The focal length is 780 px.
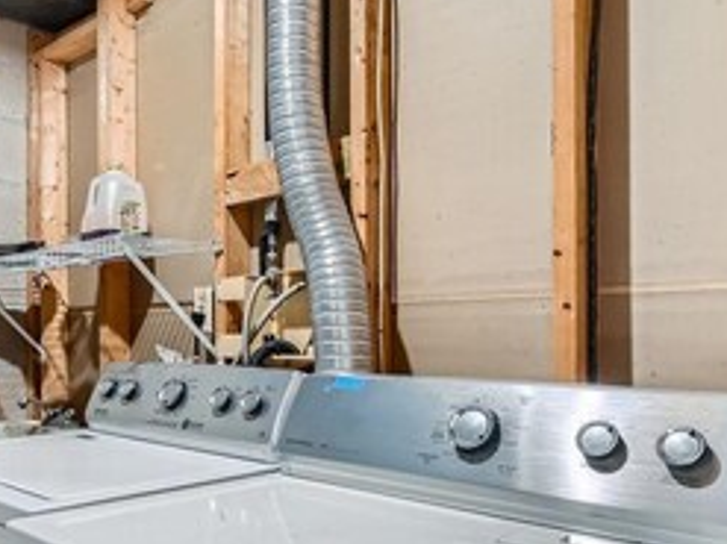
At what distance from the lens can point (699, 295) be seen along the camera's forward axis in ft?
4.76

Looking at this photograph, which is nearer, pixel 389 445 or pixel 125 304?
pixel 389 445

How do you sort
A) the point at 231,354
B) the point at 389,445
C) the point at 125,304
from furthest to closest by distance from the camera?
the point at 125,304 > the point at 231,354 > the point at 389,445

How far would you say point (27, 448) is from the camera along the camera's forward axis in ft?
4.84

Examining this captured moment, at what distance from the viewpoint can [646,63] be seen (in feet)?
4.98

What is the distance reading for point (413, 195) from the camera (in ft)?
5.86

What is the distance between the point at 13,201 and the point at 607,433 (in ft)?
6.75

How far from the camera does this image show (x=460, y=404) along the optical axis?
1.23m

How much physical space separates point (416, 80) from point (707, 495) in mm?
1077

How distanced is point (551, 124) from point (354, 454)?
0.72 metres

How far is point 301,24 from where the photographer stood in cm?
173

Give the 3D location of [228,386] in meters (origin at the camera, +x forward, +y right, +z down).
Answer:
(1.55, -0.28, 0.24)

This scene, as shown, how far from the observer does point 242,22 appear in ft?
6.76

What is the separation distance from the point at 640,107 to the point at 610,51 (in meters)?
0.12

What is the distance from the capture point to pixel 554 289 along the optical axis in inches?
58.0

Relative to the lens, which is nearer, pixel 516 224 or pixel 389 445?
pixel 389 445

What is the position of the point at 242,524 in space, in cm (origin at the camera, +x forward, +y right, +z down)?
(101, -16, 34)

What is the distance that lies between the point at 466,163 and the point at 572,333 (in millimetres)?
451

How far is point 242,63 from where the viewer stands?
81.1 inches

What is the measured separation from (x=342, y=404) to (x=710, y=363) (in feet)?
1.96

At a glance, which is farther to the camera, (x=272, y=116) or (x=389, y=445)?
(x=272, y=116)

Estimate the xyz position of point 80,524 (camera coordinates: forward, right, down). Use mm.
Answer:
(932, -363, 326)

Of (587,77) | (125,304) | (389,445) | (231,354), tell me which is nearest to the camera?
(389,445)
